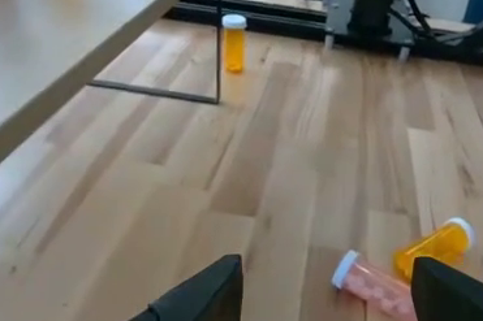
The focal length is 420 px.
[request] is the pink bottle seen at (376, 289) on the gripper's right side
[reply] Yes.
[request] is the orange bottle seen at (432, 244) on the gripper's right side
[reply] Yes.
[request] depth of the orange bottle seen at (432, 244)
In meters, please. Round it. Number only.
[reply] 0.31
[request] Please report the up or down distance, in the wrist camera image, between the gripper's pointing line and the pink bottle seen at (376, 289). In meters, please. Round it. Number only. Count up as positive.
[reply] -0.09
